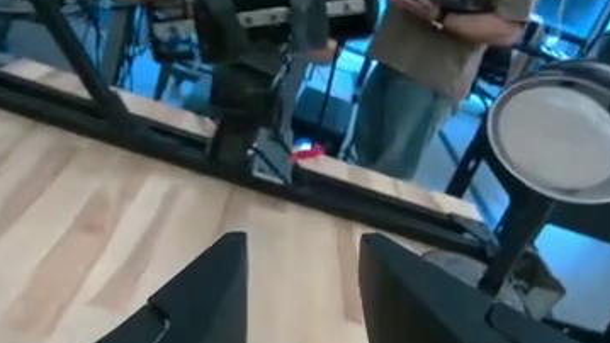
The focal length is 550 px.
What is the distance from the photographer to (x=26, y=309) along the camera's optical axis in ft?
1.366

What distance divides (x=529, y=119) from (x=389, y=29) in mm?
1350

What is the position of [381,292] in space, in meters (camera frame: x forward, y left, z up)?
(0.096, -0.013, -0.021)

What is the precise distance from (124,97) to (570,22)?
447.3 cm

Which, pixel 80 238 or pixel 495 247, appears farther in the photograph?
pixel 495 247

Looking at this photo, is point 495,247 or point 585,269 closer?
point 495,247

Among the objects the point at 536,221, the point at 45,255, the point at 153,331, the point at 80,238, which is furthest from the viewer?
the point at 536,221

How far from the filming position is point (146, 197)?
61.5 centimetres

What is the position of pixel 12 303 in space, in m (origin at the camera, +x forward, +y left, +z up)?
(0.417, 0.230, -0.103)

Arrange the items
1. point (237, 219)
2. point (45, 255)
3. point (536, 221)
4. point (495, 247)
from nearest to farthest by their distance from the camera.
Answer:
1. point (45, 255)
2. point (536, 221)
3. point (237, 219)
4. point (495, 247)

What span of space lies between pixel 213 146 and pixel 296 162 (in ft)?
0.384

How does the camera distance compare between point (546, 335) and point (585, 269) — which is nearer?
point (546, 335)

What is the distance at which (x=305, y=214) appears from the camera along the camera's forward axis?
0.705 m

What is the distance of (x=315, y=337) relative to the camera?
20.03 inches

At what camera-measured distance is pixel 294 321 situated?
0.518m

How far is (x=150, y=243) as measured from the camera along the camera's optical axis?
54.5cm

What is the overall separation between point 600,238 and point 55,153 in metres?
1.156

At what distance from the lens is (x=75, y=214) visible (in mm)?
540

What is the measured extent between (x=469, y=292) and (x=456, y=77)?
1.722 m

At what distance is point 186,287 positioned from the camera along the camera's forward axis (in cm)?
7.7

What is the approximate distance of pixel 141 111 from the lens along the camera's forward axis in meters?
0.781

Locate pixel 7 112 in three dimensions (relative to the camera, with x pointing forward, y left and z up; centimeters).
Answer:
(67.3, 37.8, 7.4)
